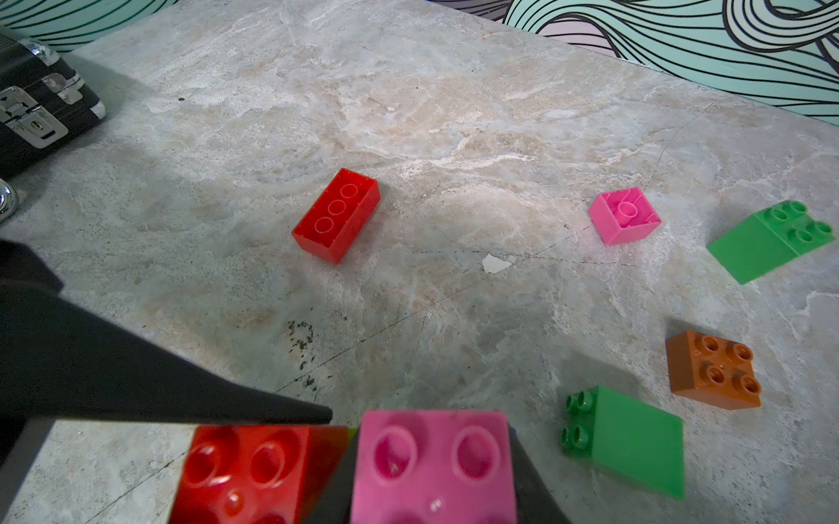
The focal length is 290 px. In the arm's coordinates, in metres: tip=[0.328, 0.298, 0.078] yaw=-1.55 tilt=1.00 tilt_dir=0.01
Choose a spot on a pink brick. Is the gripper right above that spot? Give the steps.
Pink brick: at (434, 467)
Where the gripper would land: (429, 427)
Error right in the picture ≈ 0.000 m
Error up in the picture ≈ -0.008 m
Picture right, in the arm's axes = (cos(yaw), sin(yaw)) = (cos(-1.55), sin(-1.55)) = (0.021, -1.000)
Picture up, in the arm's axes = (-sin(yaw), cos(yaw)) = (1.000, 0.021)
Move = error right · picture right + error up · picture up = 0.000 · (0.021, -1.000) + (-0.008) · (1.000, 0.021) = (-0.008, 0.000) m
New position = tip + move = (0.328, 0.298) + (-0.008, 0.000) = (0.320, 0.298) m
Distance to move = √((-0.008)² + 0.000²) = 0.008 m
Lined up (within 0.02 m)? 0.008 < 0.02, so yes
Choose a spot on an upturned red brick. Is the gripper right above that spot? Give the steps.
Upturned red brick: at (336, 215)
Where the gripper would land: (429, 427)
Error right in the picture ≈ -0.063 m
Error up in the picture ≈ 0.123 m
Picture right, in the arm's axes = (cos(yaw), sin(yaw)) = (cos(-1.55), sin(-1.55)) = (0.021, -1.000)
Picture up, in the arm's axes = (-sin(yaw), cos(yaw)) = (1.000, 0.021)
Move = error right · picture right + error up · picture up = -0.063 · (0.021, -1.000) + 0.123 · (1.000, 0.021) = (0.122, 0.066) m
New position = tip + move = (0.328, 0.298) + (0.122, 0.066) = (0.450, 0.364) m
Distance to move = √(0.122² + 0.066²) = 0.139 m
Lined up (within 0.02 m)? 0.139 ≥ 0.02, so no
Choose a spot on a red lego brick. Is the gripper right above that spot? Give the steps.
Red lego brick: at (254, 471)
Where the gripper would land: (429, 427)
Error right in the picture ≈ -0.042 m
Error up in the picture ≈ -0.010 m
Picture right, in the arm's axes = (cos(yaw), sin(yaw)) = (cos(-1.55), sin(-1.55)) = (0.021, -1.000)
Picture up, in the arm's axes = (-sin(yaw), cos(yaw)) = (1.000, 0.021)
Move = error right · picture right + error up · picture up = -0.042 · (0.021, -1.000) + (-0.010) · (1.000, 0.021) = (-0.011, 0.042) m
New position = tip + move = (0.328, 0.298) + (-0.011, 0.042) = (0.317, 0.340) m
Distance to move = √((-0.011)² + 0.042²) = 0.043 m
Lined up (within 0.02 m)? 0.043 ≥ 0.02, so no
